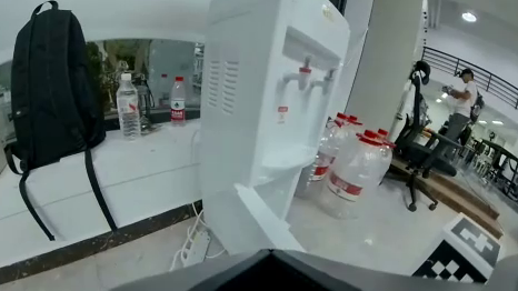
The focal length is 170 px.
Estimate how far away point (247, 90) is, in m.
0.315
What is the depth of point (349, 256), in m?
0.716
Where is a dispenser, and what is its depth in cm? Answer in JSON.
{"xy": [277, 76], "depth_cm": 28.5}
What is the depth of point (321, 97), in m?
0.472
